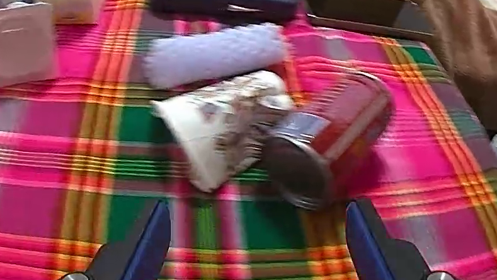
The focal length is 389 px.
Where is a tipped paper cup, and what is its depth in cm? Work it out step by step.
Location: (224, 123)
Endpoints: (212, 85), (253, 163)
Apparent span = sqrt((253 - 212)**2 + (163 - 85)**2) = 88 px
Actual span ~ 5.4 cm
Distance = focal length * actual span / apparent span = 389 * 5.4 / 88 = 23.9 cm
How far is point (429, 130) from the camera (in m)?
0.295
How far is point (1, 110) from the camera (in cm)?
23.3
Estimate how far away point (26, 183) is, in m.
0.198
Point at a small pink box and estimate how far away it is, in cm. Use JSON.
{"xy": [15, 45], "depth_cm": 24.0}
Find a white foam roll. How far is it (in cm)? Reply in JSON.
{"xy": [215, 55], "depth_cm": 27.6}
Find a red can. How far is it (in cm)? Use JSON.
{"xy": [338, 142], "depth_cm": 20.3}
